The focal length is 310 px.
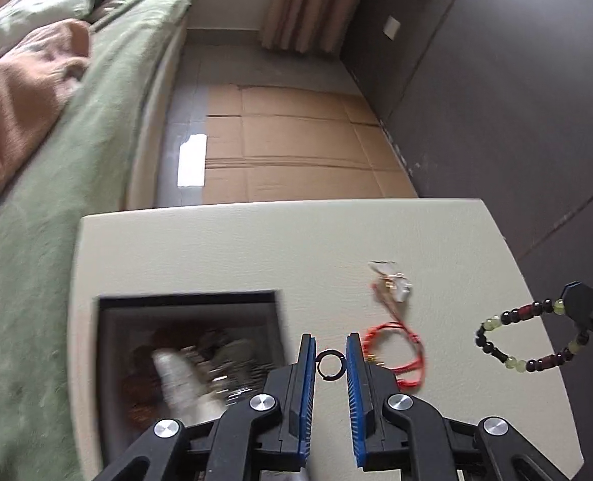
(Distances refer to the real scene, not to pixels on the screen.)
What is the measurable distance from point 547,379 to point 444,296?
0.158m

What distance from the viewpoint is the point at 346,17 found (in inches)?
49.88

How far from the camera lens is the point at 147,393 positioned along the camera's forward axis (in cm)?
14.6

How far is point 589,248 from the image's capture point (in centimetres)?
42.9

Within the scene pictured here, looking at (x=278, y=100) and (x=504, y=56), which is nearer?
(x=504, y=56)

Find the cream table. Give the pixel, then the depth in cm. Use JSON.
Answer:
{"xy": [226, 244], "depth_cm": 24.4}

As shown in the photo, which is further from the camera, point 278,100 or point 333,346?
point 278,100

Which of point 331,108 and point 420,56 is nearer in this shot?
point 420,56

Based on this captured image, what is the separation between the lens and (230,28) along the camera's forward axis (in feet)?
4.333

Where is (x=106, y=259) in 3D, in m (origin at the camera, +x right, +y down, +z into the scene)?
(-0.150, 0.012, 0.213)

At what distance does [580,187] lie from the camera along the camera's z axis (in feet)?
1.455

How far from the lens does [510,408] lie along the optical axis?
203 millimetres

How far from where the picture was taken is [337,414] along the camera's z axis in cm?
18.8

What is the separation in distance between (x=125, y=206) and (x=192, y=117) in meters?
0.684

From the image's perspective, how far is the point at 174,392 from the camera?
133 millimetres

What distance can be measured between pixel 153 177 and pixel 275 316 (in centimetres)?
63.2

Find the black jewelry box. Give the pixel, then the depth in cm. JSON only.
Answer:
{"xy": [184, 345], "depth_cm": 16.5}

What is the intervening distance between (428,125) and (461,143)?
17.5cm

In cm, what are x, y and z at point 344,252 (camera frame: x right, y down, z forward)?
(4.1, 1.0, 26.3)
